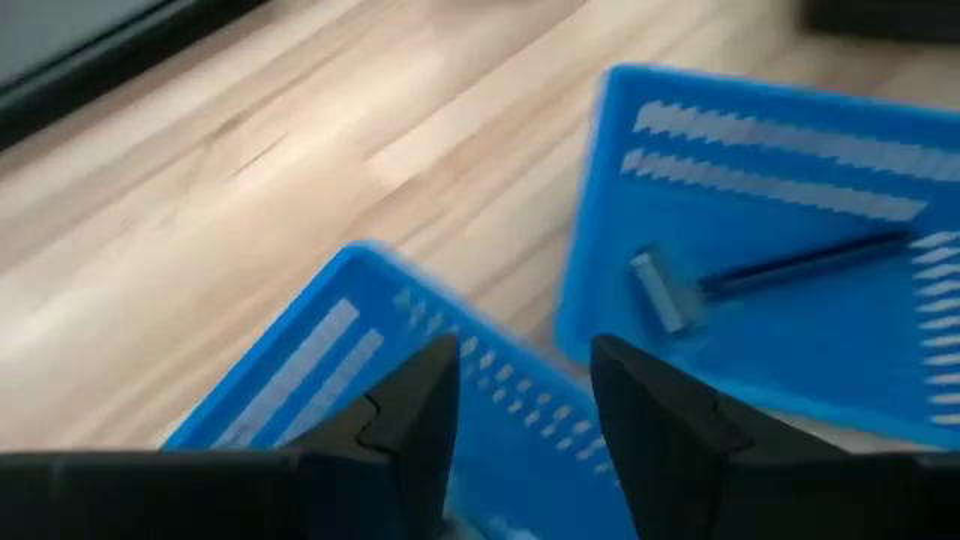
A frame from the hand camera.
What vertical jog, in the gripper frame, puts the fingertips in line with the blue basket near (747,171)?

1.1 inches up

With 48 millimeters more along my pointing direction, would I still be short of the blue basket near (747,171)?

yes

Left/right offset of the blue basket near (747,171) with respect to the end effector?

3.9 inches right

